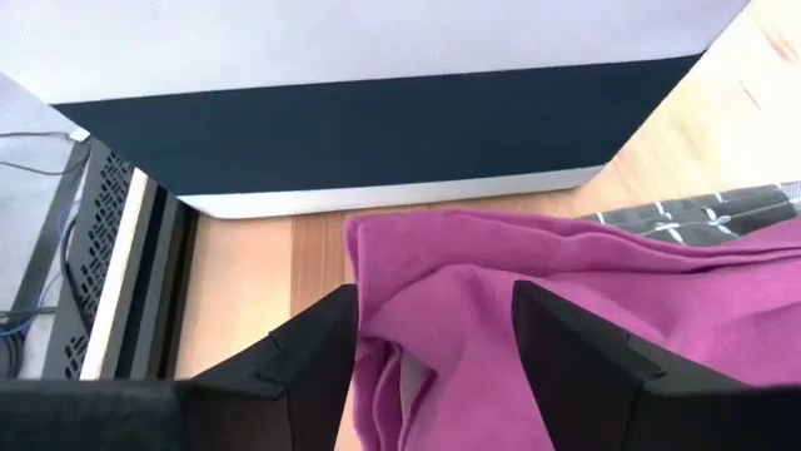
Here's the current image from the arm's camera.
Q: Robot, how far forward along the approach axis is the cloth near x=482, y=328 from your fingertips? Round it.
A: about 4 cm
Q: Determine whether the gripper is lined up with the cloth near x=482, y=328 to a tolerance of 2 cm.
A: no
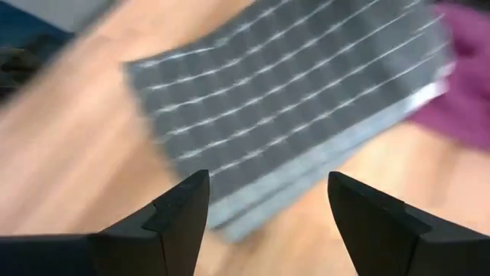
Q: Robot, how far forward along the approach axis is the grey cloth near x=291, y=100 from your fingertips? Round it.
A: about 23 cm
